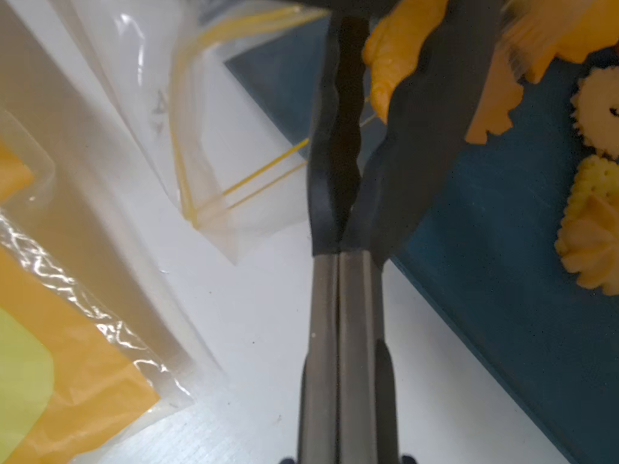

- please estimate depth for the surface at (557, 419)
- 0.201 metres.
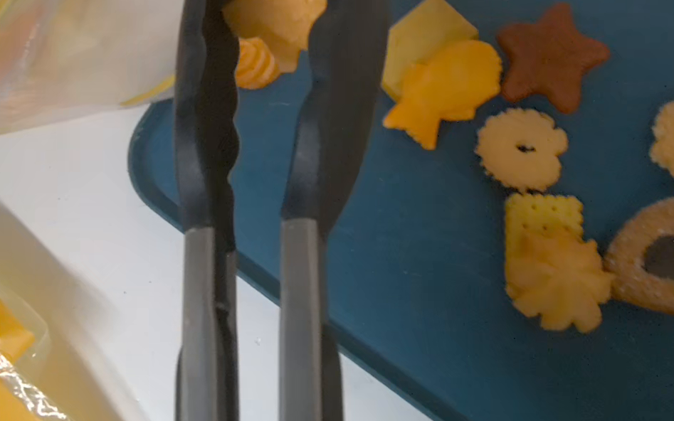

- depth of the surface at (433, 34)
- 0.278 metres.
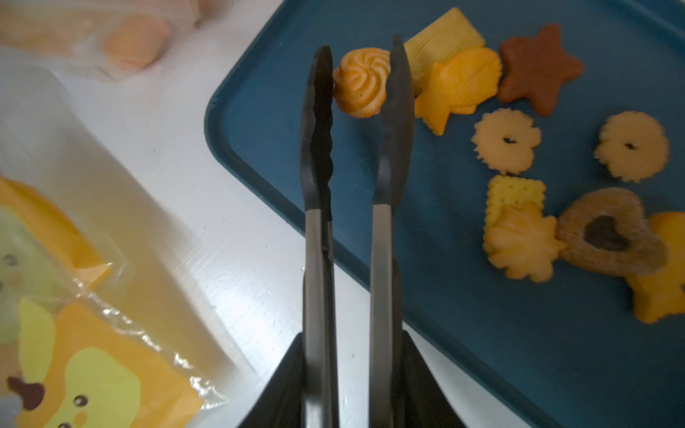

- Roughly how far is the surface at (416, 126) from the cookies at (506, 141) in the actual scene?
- 0.059 metres.
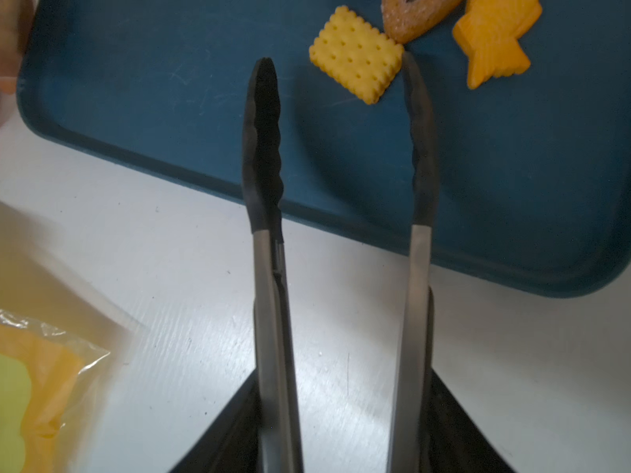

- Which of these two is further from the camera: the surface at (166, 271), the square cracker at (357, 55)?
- The surface at (166, 271).
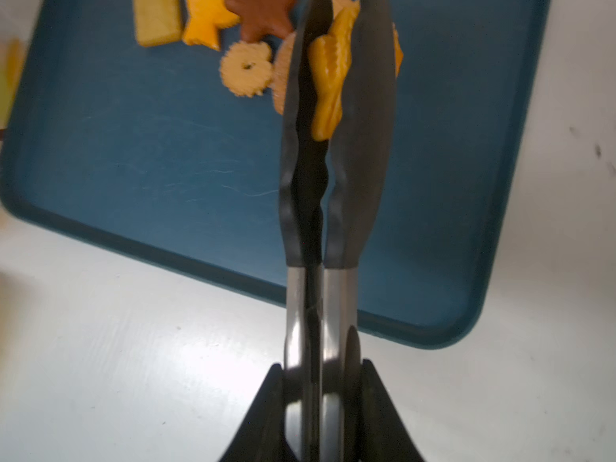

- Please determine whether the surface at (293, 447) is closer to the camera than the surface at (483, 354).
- Yes.
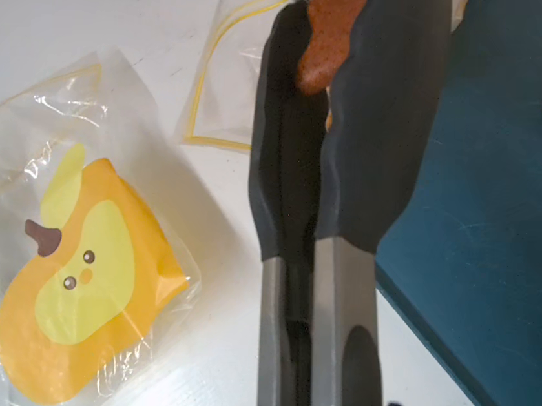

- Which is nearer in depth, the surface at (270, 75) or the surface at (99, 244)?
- The surface at (270, 75).
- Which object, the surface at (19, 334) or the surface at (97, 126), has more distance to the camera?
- The surface at (97, 126).
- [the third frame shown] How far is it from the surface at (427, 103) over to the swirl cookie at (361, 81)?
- 0.063 metres.
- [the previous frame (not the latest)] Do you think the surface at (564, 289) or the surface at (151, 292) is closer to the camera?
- The surface at (564, 289).
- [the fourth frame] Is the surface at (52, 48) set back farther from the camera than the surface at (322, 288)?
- Yes.
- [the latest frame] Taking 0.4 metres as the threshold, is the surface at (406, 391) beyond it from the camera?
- No.
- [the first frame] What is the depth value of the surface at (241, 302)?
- 0.191 metres.
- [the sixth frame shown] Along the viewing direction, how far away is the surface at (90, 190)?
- 0.275 metres.
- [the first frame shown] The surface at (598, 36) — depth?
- 0.191 metres.
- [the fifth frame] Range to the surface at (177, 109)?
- 0.212 metres.
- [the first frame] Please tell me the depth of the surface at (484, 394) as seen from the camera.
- 0.201 metres.
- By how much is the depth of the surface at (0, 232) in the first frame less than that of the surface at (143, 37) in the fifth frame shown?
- 0.058 metres.
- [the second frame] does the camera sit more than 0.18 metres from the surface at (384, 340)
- Yes.
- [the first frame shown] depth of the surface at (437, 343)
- 0.199 metres.
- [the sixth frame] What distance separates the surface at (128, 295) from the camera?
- 0.259 metres.
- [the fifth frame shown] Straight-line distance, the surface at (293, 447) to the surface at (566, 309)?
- 0.201 metres.
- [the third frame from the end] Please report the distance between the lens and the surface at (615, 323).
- 0.122 metres.
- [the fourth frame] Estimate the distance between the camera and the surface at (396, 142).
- 0.146 metres.
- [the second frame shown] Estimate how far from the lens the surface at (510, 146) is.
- 0.261 metres.
